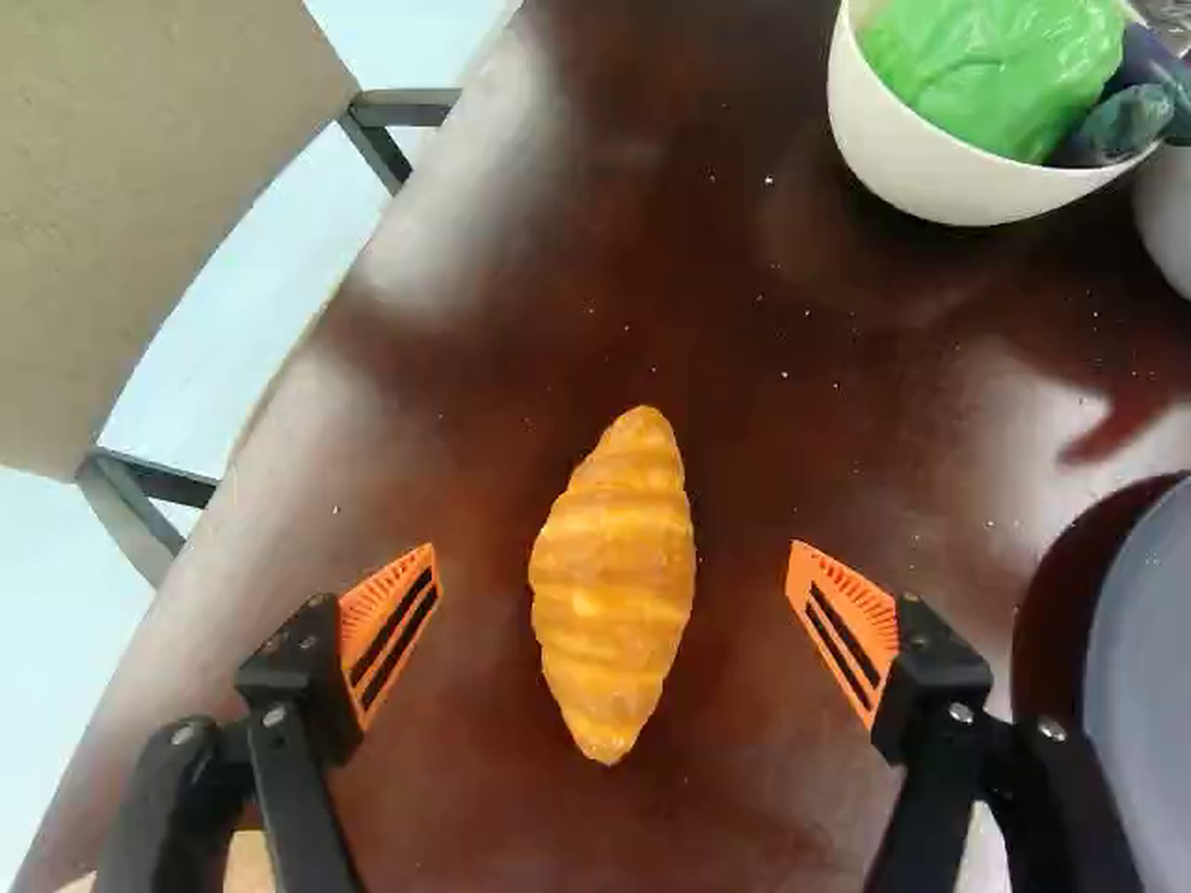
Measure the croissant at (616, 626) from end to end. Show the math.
Actual size ≈ 12.6 cm
Opposite edges: (601, 437), (626, 752)
Size in pixels = sqrt((626 - 601)^2 + (752 - 437)^2) = 316 px
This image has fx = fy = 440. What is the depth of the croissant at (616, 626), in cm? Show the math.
Depth = focal length * actual size / size in pixels = 440 * 12.6 / 316 = 17.5 cm
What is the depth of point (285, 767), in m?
0.09
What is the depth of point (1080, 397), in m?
0.23
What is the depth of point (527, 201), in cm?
25.5
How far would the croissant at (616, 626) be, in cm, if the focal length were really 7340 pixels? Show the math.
Depth = focal length * actual size / size in pixels = 7340 * 12.6 / 316 = 292.7 cm
